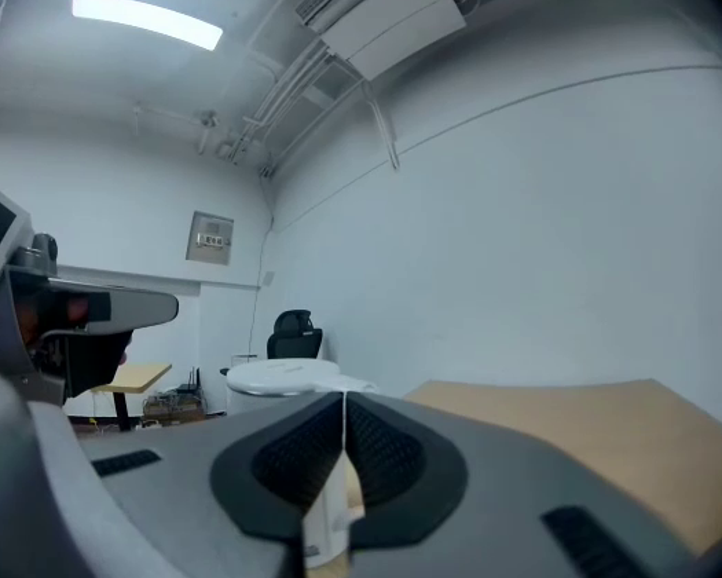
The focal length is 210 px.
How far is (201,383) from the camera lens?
150.3cm

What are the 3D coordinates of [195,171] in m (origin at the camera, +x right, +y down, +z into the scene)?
(-1.673, -1.223, 1.593)

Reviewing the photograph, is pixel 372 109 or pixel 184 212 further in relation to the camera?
pixel 184 212

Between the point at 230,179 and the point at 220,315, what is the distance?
1.484 meters

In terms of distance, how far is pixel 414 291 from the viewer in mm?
1033

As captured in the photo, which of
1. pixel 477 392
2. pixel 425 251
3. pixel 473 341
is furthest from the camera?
pixel 425 251

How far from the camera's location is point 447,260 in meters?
0.933

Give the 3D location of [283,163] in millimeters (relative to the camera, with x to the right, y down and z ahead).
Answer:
(-868, -1455, 2077)

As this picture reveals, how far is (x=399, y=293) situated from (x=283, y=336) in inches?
26.23

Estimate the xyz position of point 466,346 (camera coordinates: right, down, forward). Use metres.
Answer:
(0.462, 0.246, 0.839)

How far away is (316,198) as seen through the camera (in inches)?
65.80

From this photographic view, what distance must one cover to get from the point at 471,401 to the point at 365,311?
2.424 ft

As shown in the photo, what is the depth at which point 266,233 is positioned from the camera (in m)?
2.162

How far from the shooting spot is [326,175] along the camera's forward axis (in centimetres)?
161.5

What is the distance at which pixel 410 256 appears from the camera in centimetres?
106.6

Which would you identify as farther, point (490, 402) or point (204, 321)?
point (204, 321)

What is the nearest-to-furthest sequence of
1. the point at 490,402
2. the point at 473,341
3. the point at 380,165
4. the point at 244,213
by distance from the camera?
the point at 490,402
the point at 473,341
the point at 380,165
the point at 244,213

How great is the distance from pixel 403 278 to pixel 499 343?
0.548 metres

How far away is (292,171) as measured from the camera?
2.022 m

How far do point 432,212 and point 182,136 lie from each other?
2531mm

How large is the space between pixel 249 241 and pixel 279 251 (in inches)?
14.95

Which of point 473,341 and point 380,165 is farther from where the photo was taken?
point 380,165

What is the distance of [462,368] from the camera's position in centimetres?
83.9
